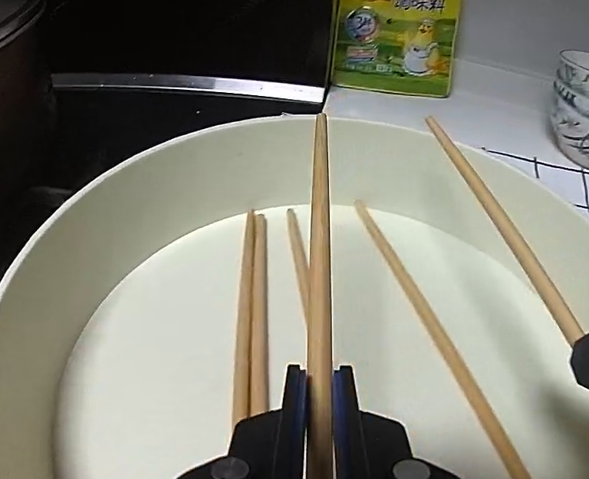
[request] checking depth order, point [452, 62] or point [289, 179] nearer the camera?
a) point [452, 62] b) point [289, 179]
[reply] b
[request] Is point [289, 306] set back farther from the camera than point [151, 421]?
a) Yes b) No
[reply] a
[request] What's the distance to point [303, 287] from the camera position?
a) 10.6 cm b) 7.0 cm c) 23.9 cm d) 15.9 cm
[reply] c
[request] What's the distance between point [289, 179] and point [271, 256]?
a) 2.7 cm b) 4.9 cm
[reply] b
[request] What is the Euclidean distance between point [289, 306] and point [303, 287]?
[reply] 1.3 cm
